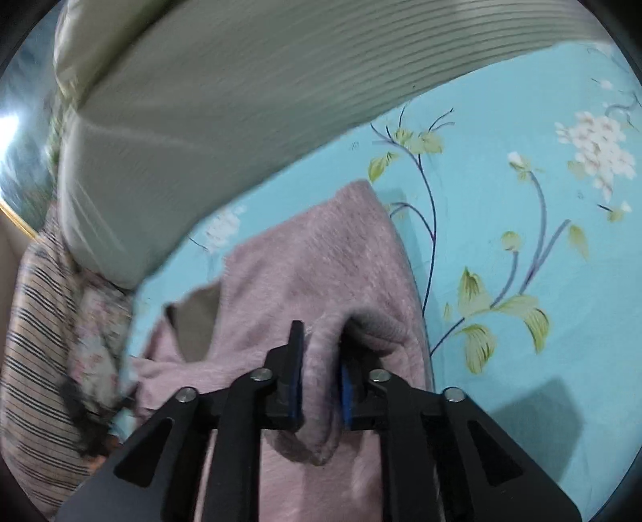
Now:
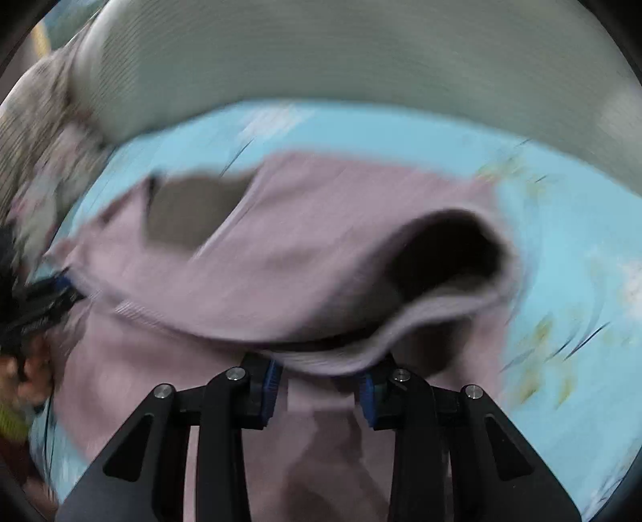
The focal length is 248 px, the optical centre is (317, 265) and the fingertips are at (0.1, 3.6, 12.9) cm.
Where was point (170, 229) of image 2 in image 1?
[194, 342]
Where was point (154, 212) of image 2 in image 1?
[180, 332]
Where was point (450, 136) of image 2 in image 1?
[343, 151]
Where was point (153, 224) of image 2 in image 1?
[182, 342]
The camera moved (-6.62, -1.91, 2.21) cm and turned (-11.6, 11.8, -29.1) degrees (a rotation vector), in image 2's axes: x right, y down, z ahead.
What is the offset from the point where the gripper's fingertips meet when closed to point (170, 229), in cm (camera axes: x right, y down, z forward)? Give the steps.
Same point in image 1: (194, 342)
Lens distortion: too large to triangulate
Depth ≈ 18.3 cm
Right of the camera ≈ -12.6 cm
Down from the camera ≈ -3.0 cm
Offset = (right, down, depth) - fingertips = (-12.6, -3.0, 18.3) - (0.1, 3.6, 12.9) = (-12.7, -6.6, 5.4) cm
If I closed now, would that point be between the fingertips? no
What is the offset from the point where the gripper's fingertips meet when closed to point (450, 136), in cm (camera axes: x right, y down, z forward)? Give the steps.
Same point in image 1: (343, 151)
Lens distortion: too large to triangulate
Depth ≈ 15.6 cm
Right of the camera ≈ 10.4 cm
Down from the camera ≈ -10.2 cm
Offset = (right, down, depth) - fingertips = (10.4, -10.2, 15.6) - (0.1, 3.6, 12.9) = (10.3, -13.8, 2.7) cm
If I closed now, would that point be between the fingertips? no
